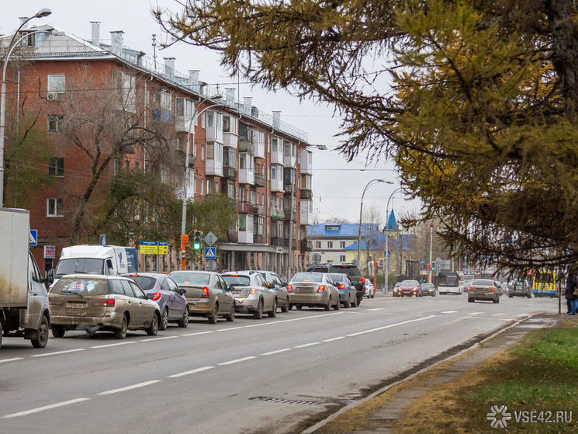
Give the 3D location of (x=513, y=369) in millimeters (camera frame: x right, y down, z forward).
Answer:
(3537, 2399, 15553)

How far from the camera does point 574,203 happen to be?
8.00 meters

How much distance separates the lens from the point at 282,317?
3597 centimetres

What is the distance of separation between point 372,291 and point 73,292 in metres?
52.7

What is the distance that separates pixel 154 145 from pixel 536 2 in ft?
151

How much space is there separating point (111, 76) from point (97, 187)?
6357 millimetres

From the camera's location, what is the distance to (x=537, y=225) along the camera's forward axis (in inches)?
465

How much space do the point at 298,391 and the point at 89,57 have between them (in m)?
53.7

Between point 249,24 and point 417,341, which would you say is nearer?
point 249,24

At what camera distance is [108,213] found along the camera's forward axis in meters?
54.7

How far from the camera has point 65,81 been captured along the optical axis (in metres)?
54.6

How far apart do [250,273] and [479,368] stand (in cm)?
1904

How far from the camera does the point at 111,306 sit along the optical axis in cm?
2197

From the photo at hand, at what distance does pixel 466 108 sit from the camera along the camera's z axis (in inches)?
324

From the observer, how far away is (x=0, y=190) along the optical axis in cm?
3300

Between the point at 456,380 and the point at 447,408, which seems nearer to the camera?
the point at 447,408

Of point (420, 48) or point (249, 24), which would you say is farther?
point (249, 24)

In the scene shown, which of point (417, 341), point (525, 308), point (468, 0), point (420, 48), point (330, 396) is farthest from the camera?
point (525, 308)

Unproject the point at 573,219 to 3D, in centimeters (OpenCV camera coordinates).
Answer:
(264, 2, 915)

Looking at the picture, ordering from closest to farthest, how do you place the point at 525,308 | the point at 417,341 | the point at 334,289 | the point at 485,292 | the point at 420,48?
the point at 420,48, the point at 417,341, the point at 334,289, the point at 525,308, the point at 485,292

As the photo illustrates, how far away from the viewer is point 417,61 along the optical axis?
7.51 meters

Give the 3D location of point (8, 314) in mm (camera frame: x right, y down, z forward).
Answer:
(-5243, 1810, 18408)

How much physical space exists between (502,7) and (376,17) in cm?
136
